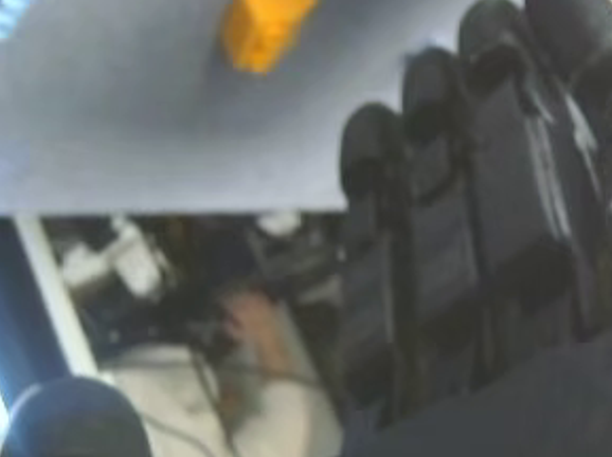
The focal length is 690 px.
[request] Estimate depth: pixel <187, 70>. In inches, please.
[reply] 13.1 in
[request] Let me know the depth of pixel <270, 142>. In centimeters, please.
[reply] 43.3 cm
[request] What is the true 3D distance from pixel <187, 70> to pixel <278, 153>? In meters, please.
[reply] 0.127 m
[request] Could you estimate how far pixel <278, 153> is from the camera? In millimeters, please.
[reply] 451 mm
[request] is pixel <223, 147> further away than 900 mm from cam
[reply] no
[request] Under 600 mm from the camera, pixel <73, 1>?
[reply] yes
